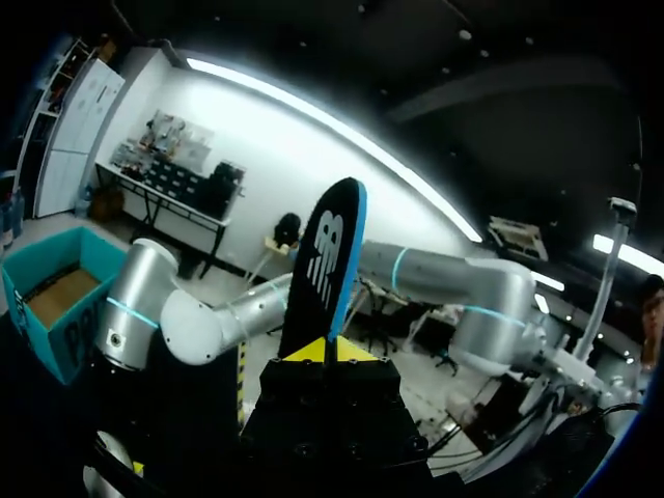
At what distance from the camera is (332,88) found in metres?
2.344

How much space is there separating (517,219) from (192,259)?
4.663 meters

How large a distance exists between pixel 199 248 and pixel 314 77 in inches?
112.02

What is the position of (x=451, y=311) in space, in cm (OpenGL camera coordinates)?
(252.2, -121.0, -410.2)

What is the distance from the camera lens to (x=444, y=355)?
343.6cm

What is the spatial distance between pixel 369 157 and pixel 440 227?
74.15 inches

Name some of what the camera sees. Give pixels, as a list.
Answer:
- insole (327, 260)

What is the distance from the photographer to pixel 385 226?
3.430 metres

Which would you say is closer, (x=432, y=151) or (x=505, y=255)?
(x=432, y=151)

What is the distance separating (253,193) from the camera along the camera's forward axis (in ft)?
8.887

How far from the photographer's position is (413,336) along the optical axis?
3.915m

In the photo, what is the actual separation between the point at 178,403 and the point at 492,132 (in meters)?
3.450

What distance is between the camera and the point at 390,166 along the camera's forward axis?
3016 millimetres

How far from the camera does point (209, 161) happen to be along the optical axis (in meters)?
2.384

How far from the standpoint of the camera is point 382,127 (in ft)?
8.710

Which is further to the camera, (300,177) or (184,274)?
(300,177)

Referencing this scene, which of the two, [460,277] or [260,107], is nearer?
[460,277]

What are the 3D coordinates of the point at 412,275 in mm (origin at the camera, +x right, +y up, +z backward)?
(140, -36, -373)
